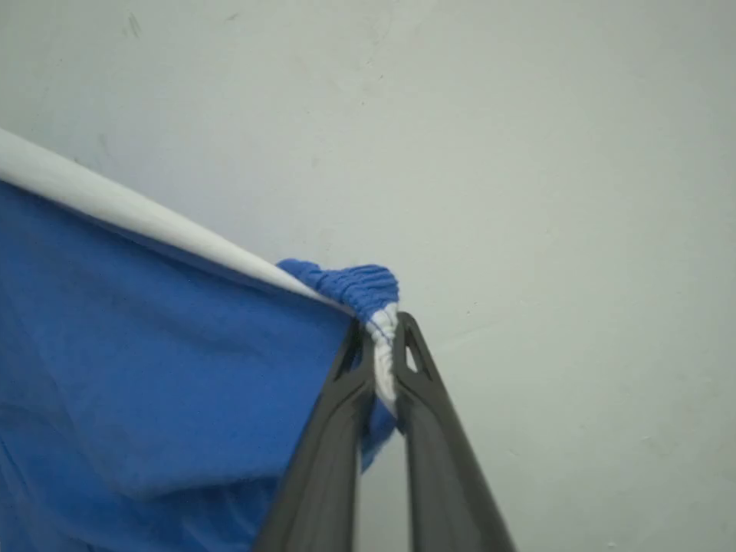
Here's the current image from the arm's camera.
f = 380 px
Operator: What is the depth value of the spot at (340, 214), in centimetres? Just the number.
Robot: 18.9
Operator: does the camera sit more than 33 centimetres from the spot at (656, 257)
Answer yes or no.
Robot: no
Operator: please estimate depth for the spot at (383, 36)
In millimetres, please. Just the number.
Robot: 177
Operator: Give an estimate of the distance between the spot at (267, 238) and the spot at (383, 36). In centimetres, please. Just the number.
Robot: 11.4
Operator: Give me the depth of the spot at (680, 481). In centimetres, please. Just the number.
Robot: 16.7
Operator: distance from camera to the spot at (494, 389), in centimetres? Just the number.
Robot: 18.1
